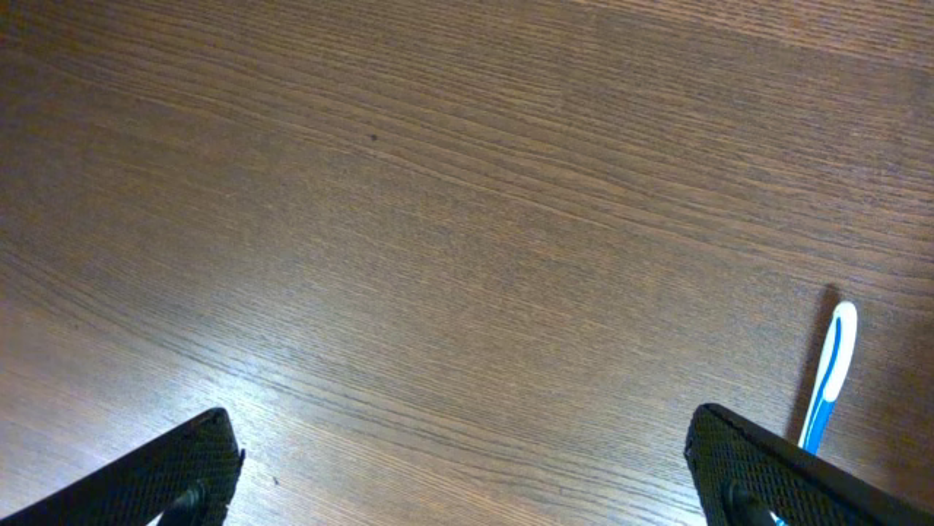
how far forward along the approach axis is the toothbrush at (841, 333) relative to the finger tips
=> 122 millimeters in the pointing direction.
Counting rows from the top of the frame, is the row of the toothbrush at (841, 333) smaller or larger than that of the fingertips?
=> The row number is smaller for the toothbrush at (841, 333).
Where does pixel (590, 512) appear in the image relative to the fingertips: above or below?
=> In the image, pixel (590, 512) is below the fingertips.
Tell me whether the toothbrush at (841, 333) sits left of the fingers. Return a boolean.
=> false
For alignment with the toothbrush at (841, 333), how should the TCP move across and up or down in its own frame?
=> It's 184 millimeters right and 60 millimeters down.
